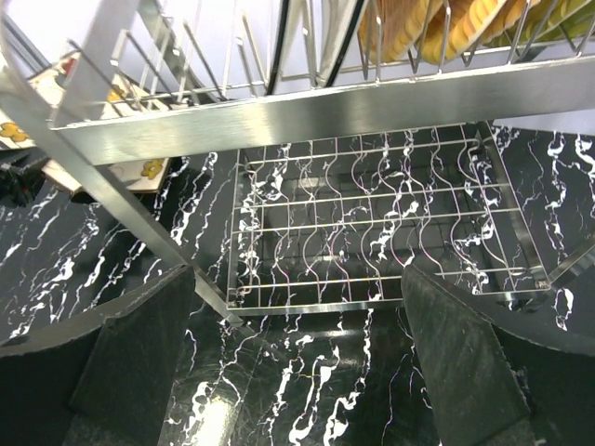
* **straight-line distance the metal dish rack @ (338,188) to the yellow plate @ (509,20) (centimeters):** 40.9
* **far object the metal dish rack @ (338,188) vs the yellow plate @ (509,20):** metal dish rack
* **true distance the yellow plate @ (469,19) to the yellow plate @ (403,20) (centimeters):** 5.1
